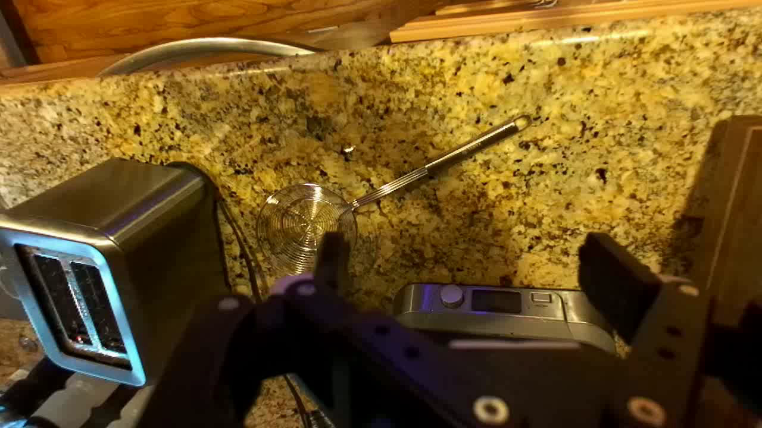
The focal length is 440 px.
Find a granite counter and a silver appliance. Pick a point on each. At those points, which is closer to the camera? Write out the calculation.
Granite counter: pixel (595, 89), depth: about 48.1 cm
Silver appliance: pixel (494, 309), depth: about 58.2 cm
Compare the depths: 48.1 < 58.2
Closer: granite counter
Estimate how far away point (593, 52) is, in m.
0.464
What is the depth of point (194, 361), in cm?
8.9
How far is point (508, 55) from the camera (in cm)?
48.4
